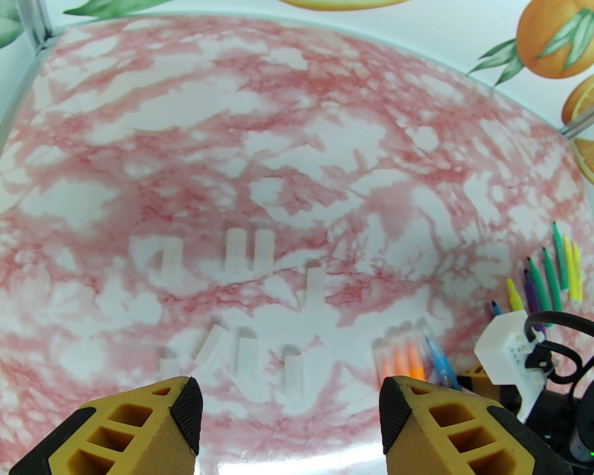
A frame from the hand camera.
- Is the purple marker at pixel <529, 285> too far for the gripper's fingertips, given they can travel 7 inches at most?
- yes
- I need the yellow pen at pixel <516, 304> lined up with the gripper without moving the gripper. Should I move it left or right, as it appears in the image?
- left
